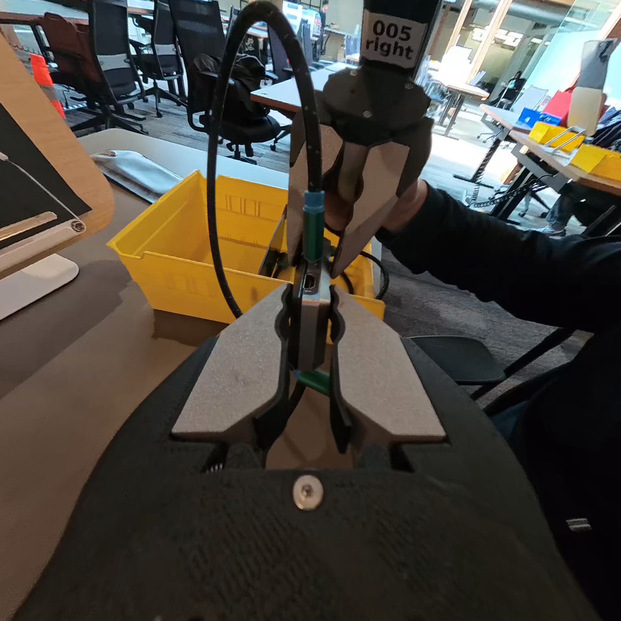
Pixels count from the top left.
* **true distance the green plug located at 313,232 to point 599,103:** 2.53 metres
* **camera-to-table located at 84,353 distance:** 0.28 metres
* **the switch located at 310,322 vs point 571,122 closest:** the switch located at 310,322
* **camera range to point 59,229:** 0.26 metres
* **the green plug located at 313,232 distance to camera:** 0.13 metres
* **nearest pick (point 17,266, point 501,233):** point 17,266
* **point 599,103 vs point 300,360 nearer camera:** point 300,360
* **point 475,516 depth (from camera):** 0.05 metres
